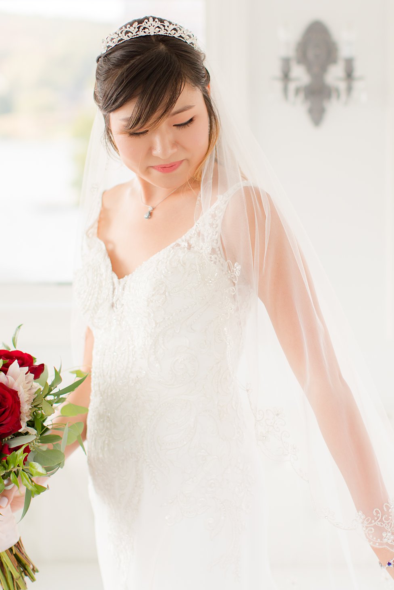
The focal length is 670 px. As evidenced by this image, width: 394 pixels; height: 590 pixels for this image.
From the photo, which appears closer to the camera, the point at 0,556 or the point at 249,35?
the point at 0,556

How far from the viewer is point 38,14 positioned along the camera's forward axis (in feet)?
9.76

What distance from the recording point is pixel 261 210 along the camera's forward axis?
1385mm

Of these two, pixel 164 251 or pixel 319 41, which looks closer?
pixel 164 251

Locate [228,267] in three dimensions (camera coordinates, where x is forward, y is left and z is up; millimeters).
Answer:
(1385, -66, 58)

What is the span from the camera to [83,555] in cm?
273

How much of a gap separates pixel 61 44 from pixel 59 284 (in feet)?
3.61

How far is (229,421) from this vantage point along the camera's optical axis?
1.41 m

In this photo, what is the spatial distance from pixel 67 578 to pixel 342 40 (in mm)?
2357

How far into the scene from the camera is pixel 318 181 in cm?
282

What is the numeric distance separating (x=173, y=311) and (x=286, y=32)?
173 centimetres

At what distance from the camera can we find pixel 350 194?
2.82 meters

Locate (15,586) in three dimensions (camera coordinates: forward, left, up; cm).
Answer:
(149, 38, -61)

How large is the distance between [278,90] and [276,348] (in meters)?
1.56

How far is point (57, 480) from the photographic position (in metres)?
2.73

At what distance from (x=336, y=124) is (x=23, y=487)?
1.95 meters

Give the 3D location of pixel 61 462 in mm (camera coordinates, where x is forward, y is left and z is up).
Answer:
(1383, 269, -331)

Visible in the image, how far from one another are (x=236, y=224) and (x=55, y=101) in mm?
1990

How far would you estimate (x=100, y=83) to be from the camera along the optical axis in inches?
55.8

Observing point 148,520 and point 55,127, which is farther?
point 55,127

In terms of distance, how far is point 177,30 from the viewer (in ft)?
4.65
